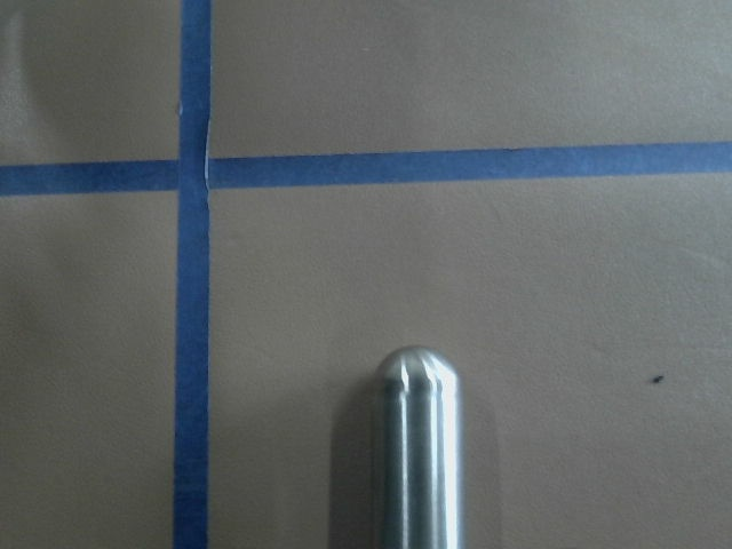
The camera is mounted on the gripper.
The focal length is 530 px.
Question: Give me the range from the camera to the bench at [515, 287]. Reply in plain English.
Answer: The picture puts the bench at [515, 287] at a depth of 6.2 in.

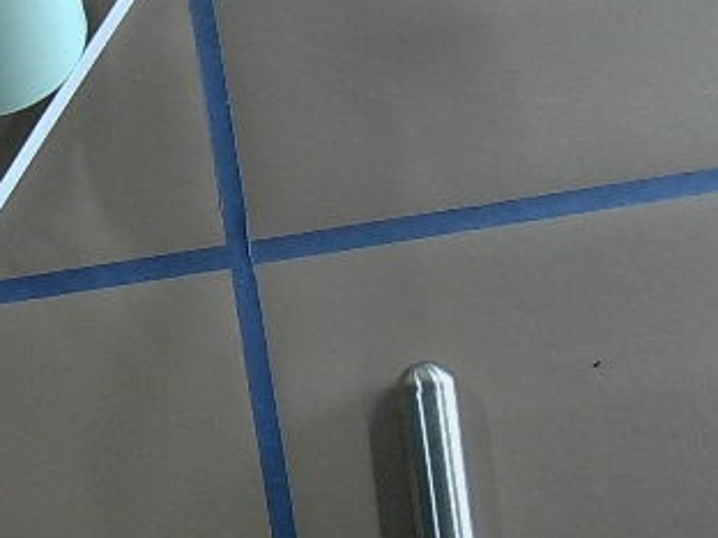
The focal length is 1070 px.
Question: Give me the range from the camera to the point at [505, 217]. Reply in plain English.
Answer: The picture puts the point at [505, 217] at a depth of 17.4 in.

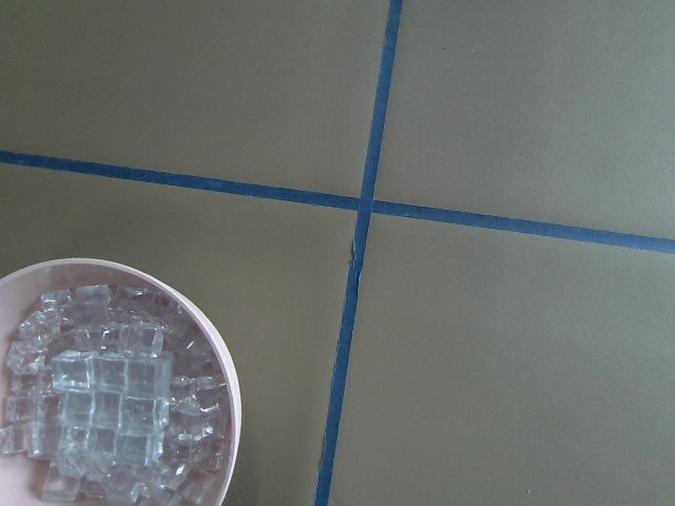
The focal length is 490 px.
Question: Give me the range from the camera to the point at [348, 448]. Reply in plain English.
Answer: The picture puts the point at [348, 448] at a depth of 14.8 in.

